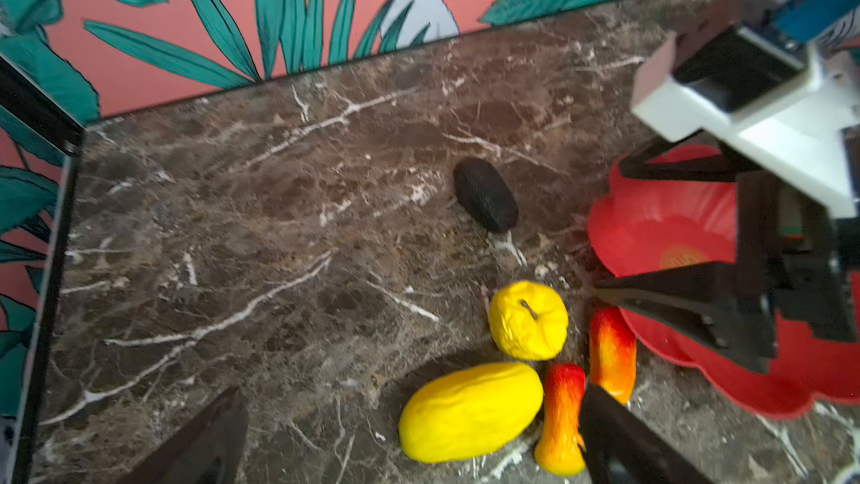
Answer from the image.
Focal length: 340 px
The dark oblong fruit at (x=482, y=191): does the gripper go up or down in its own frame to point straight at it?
Down
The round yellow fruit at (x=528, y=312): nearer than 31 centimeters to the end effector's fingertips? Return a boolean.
True
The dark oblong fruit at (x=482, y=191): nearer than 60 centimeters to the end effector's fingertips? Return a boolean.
True
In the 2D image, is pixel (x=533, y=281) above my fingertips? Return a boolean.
True
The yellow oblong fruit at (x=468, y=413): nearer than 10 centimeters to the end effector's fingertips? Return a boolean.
False
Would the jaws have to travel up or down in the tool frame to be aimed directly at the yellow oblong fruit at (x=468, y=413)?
Down
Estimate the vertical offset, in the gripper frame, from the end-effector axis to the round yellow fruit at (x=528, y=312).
Down: 12.1 centimeters
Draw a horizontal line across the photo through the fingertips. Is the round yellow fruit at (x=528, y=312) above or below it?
Above
